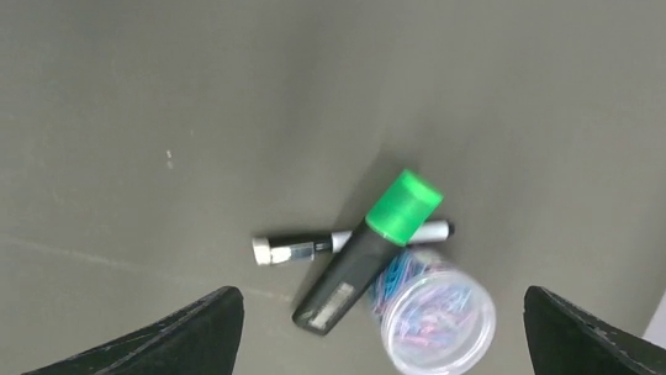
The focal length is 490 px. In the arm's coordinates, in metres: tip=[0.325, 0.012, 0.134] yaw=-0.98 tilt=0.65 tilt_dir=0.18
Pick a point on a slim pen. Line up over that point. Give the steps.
Slim pen: at (285, 247)
Spot straight below the gripper: (319, 207)
Gap right in the image ≈ -0.020 m
Gap up in the image ≈ -0.018 m
Image right, in the arm's axes = (cos(yaw), sin(yaw)) = (cos(-0.98), sin(-0.98)) = (0.557, -0.830)
Image up, in the arm's axes = (-sin(yaw), cos(yaw)) = (0.830, 0.557)
Move = gap right * image right + gap up * image up = -0.020 * (0.557, -0.830) + (-0.018) * (0.830, 0.557) = (-0.026, 0.007) m
New position = tip + move = (0.325, 0.012) + (-0.026, 0.007) = (0.299, 0.019) m
Length of the move = sqrt((-0.026)^2 + 0.007^2) = 0.027 m
Lined up before the move (within 0.02 m)? 0.027 >= 0.02, so no
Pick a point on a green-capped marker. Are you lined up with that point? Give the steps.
Green-capped marker: at (365, 257)
Spot straight below the gripper: (319, 207)
Gap right in the image ≈ 0.018 m
Gap up in the image ≈ -0.022 m
Image right, in the arm's axes = (cos(yaw), sin(yaw)) = (cos(-0.98), sin(-0.98)) = (0.557, -0.830)
Image up, in the arm's axes = (-sin(yaw), cos(yaw)) = (0.830, 0.557)
Move = gap right * image right + gap up * image up = 0.018 * (0.557, -0.830) + (-0.022) * (0.830, 0.557) = (-0.008, -0.027) m
New position = tip + move = (0.325, 0.012) + (-0.008, -0.027) = (0.317, -0.015) m
Length of the move = sqrt((-0.008)^2 + (-0.027)^2) = 0.028 m
Lined up (within 0.02 m)? 0.028 >= 0.02, so no
